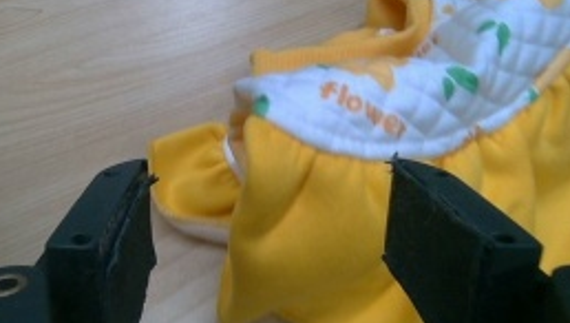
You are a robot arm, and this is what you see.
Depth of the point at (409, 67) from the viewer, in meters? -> Around 0.165 m.
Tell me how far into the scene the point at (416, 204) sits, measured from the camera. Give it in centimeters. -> The depth is 9.4 cm.
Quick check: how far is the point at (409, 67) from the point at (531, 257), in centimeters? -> My estimate is 10.2 cm.
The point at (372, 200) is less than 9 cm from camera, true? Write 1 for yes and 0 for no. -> 0
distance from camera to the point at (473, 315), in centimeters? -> It's about 7.6 cm away.
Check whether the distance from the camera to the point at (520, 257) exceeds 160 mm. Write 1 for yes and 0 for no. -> 0
